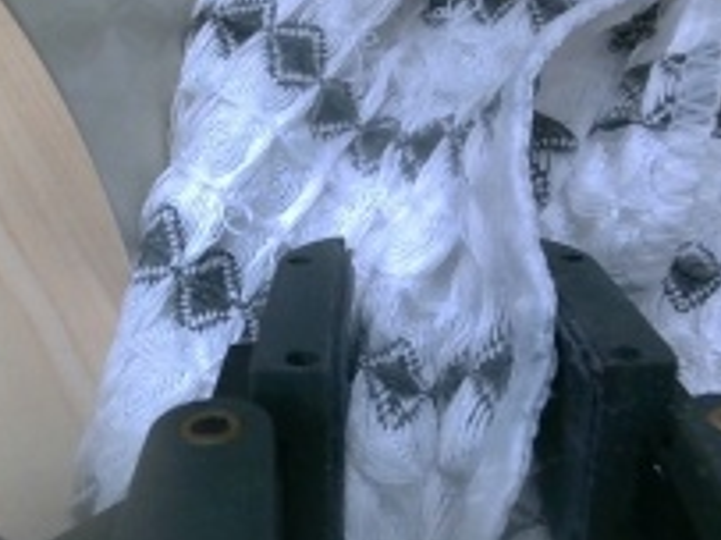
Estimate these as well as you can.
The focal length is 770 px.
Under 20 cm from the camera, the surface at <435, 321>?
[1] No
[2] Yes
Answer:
2
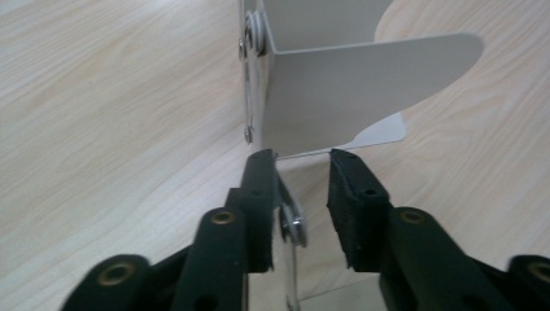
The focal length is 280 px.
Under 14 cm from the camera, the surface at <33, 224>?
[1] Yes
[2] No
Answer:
2
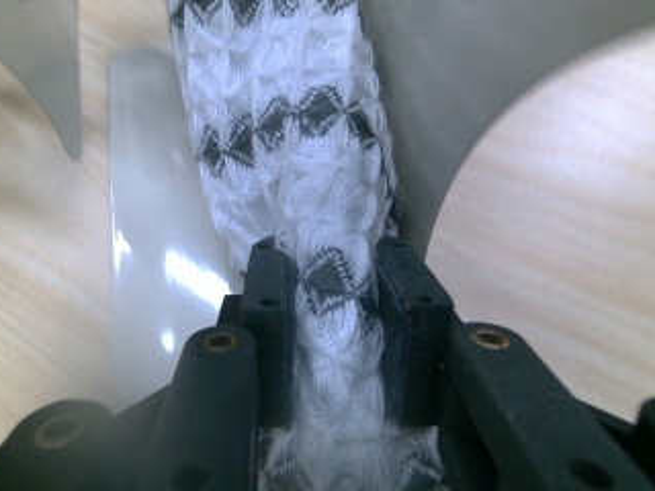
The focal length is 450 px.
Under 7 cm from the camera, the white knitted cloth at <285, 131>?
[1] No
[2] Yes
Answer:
1
